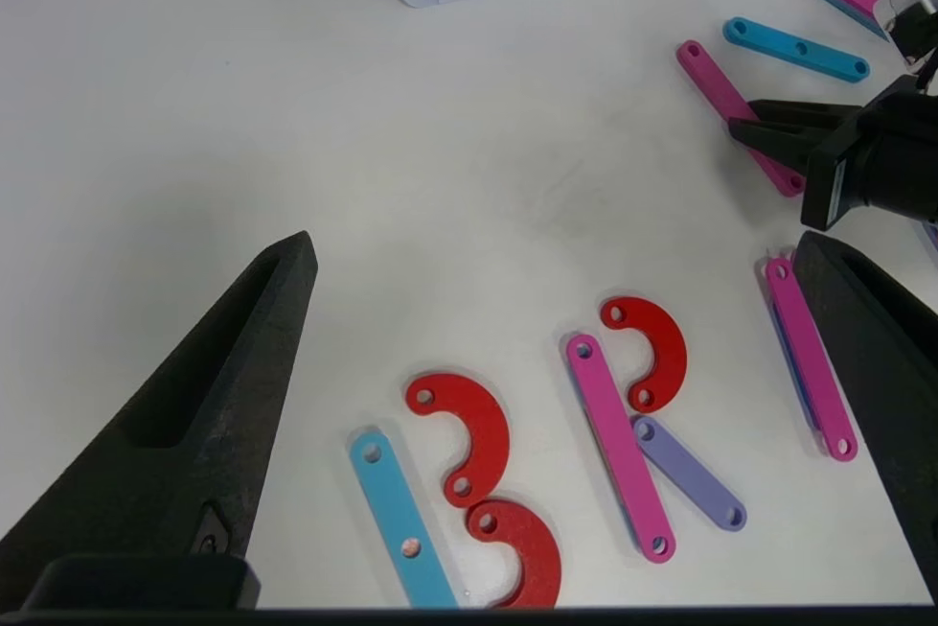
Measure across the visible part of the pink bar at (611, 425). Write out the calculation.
Physical span ≈ 13.0 cm
Opposite edges: (577, 335), (663, 562)
Span in pixels = √((663 − 577)² + (562 − 335)²) = 243 px
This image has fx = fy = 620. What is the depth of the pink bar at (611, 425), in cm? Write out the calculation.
Depth = focal length × physical span ÷ span in pixels = 620 × 13.0 ÷ 243 = 33.2 cm
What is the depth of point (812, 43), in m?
0.45
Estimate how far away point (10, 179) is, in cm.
31.1
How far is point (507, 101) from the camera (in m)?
0.39
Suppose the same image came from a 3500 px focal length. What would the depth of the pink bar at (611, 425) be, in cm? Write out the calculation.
Depth = focal length × physical span ÷ span in pixels = 3500 × 13.0 ÷ 243 = 187.2 cm
